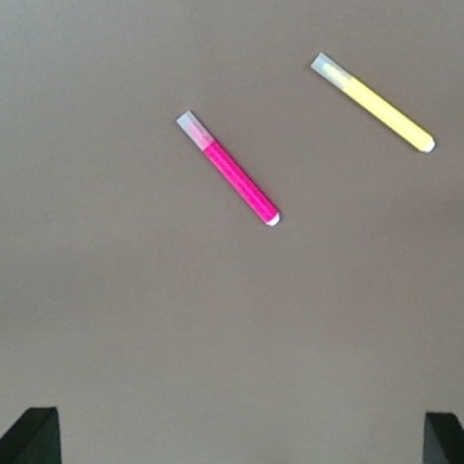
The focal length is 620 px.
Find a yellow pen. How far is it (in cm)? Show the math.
Pixel: (324, 66)
Opposite edges: (316, 58), (433, 149)
Span in the image = √((433 − 316)² + (149 − 58)²) = 148 px
True span ≈ 13.3 cm
Distance = focal length × true span / span in the image = 620 × 13.3 / 148 = 55.7 cm
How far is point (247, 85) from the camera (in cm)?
54.9
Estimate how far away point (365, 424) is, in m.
0.66
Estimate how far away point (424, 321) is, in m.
0.62
